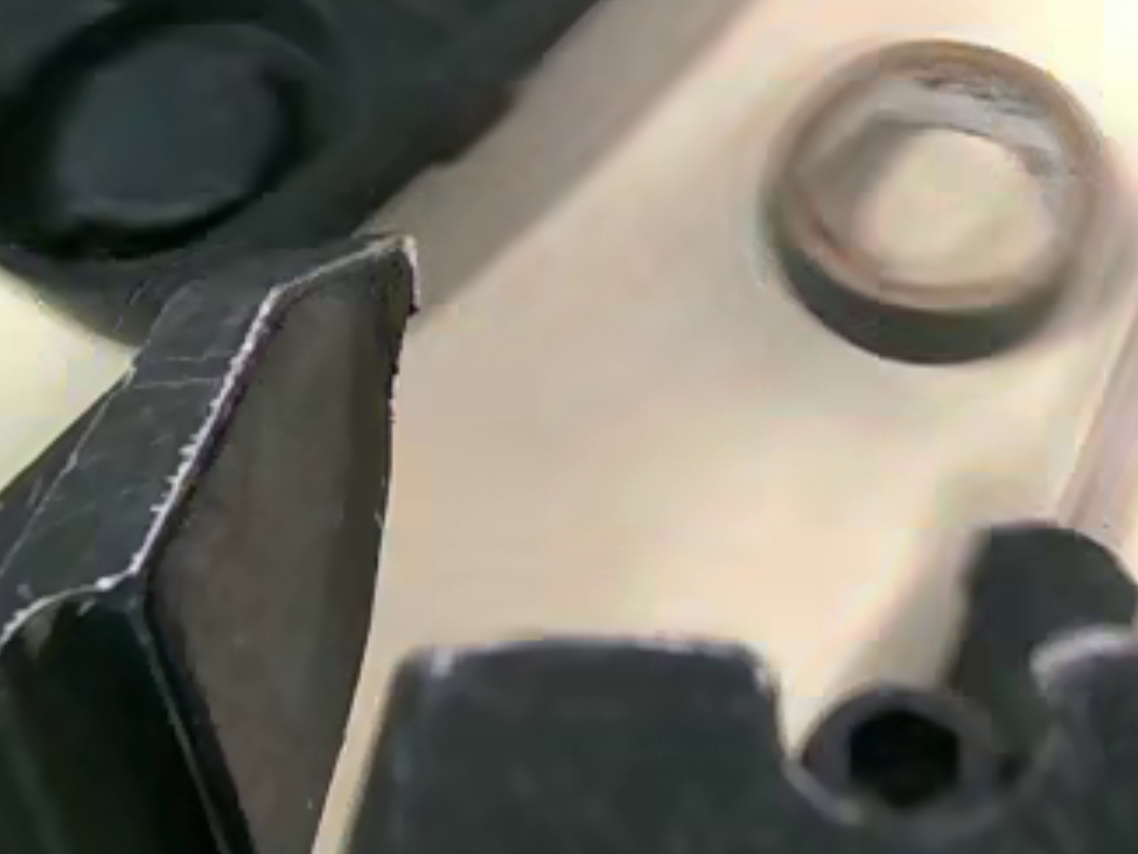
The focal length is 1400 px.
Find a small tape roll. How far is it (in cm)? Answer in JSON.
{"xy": [901, 309], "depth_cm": 20.5}
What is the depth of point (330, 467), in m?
0.080
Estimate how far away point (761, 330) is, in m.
0.211
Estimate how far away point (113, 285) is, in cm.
19.6
